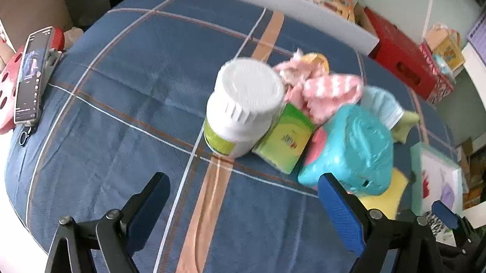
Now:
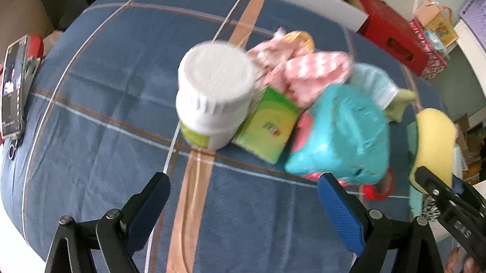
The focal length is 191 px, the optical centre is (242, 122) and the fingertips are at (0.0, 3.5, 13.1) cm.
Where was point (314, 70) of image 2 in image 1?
[330, 90]
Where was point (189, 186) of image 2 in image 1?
[208, 190]
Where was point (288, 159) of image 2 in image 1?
[301, 170]
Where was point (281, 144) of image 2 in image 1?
[296, 156]
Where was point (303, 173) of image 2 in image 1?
[314, 184]
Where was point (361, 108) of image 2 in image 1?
[370, 126]
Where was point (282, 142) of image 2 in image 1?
[297, 154]
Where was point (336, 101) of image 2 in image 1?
[349, 119]
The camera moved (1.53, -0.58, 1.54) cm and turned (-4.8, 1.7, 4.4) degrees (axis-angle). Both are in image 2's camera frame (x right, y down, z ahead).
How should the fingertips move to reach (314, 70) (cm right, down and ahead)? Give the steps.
Same point in image 1: (330, 90)
Lens distortion: small
Corrected for the turn = (330, 90) rotated by (4.8, -1.7, -4.4) degrees = (321, 67)
Disparity in x = 321 − 314 = 7 px, too small to triangulate
Estimated depth ≈ 17.6 cm
Right of the camera ≈ 7.2 cm
Down from the camera ≈ -5.3 cm
From the fingertips = (right, down, depth) − fingertips = (7.2, -5.3, 17.6) − (0.0, 3.5, 13.1) = (7.2, -8.8, 4.5) cm
Is that point where the fingertips would close? no
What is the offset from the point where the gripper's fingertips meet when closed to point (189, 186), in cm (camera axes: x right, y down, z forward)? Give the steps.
Same point in image 1: (208, 190)
Lens distortion: too large to triangulate
Estimated depth ≈ 17.2 cm
Right of the camera ≈ -5.1 cm
Down from the camera ≈ 6.1 cm
From the fingertips = (right, down, depth) − fingertips = (-5.1, 6.1, 17.2) − (0.0, 3.5, 13.1) = (-5.1, 2.6, 4.1) cm
Is that point where the fingertips would close? no
